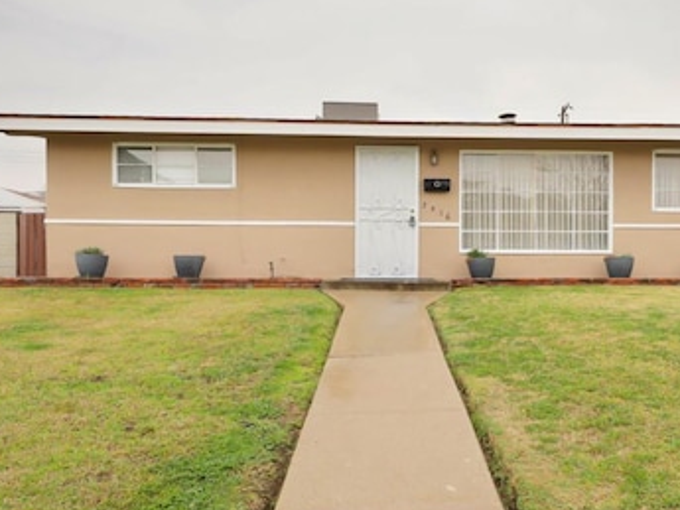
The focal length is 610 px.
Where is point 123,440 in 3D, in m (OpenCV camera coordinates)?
(-1.22, 1.07, 3.61)

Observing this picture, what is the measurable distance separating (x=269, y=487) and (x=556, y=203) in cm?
984

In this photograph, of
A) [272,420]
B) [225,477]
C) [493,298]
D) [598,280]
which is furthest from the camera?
[598,280]

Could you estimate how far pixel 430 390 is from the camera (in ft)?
14.2

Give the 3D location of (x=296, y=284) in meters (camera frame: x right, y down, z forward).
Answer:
(-0.73, 0.54, 10.97)

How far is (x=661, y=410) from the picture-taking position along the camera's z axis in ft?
11.6

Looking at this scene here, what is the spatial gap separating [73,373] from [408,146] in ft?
26.2

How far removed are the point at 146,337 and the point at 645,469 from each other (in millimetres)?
4827

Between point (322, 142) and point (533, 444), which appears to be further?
point (322, 142)

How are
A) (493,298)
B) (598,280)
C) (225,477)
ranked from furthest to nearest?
(598,280), (493,298), (225,477)

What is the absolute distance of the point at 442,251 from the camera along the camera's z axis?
11462mm

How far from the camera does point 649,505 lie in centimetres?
255

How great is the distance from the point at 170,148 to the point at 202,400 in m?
8.45

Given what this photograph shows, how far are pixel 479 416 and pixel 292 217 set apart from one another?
8240 millimetres

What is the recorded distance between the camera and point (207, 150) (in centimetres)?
1182

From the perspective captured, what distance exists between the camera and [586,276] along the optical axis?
11.2 m

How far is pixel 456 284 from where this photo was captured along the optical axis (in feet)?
35.1

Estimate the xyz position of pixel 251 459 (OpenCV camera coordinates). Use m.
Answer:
(-0.47, 1.11, 3.31)

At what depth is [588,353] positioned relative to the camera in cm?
487

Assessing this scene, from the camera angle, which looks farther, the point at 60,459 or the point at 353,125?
the point at 353,125

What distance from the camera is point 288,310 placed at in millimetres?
7719

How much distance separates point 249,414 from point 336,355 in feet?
5.58

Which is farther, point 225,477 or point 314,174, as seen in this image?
point 314,174
